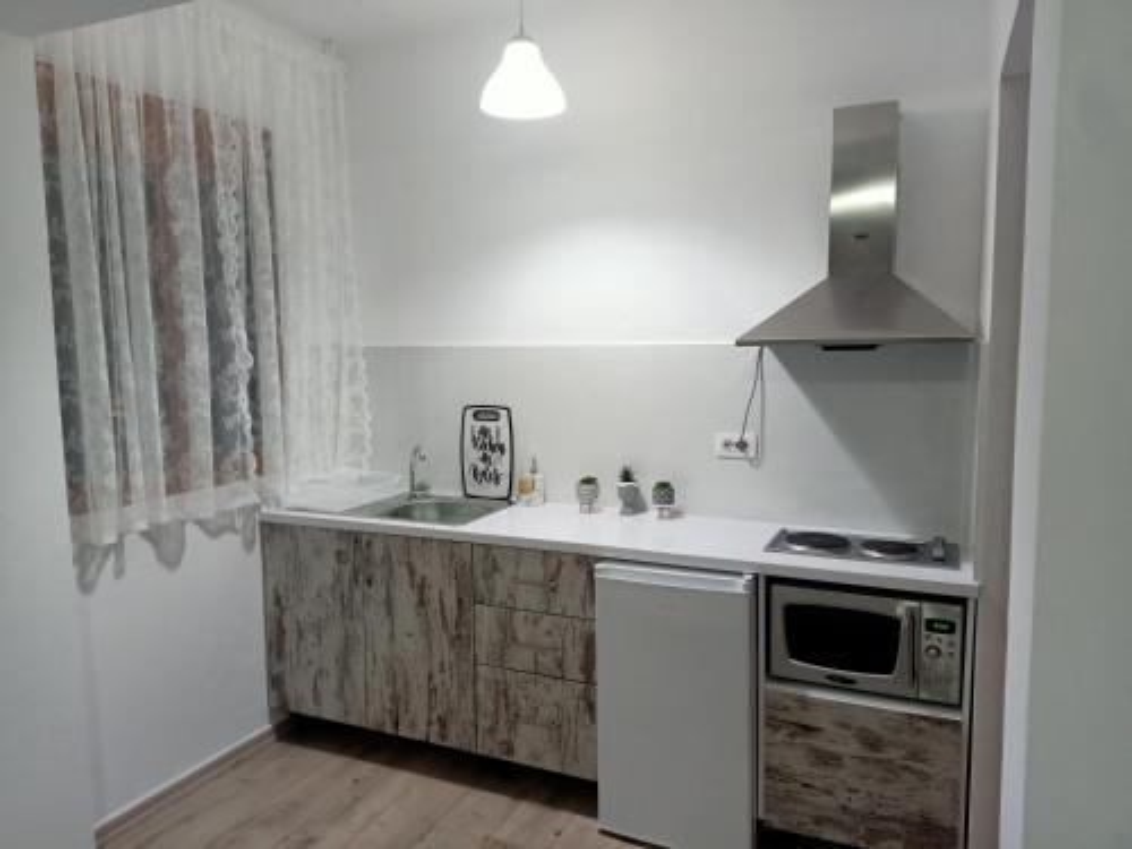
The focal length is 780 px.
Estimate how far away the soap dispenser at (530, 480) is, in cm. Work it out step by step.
Endpoints: (532, 455), (532, 505)
True size: about 19.0 cm
Apparent size = 505 - 455 = 50 px
Distance from the camera = focal length * true size / apparent size = 780 * 19.0 / 50 = 296.4 cm
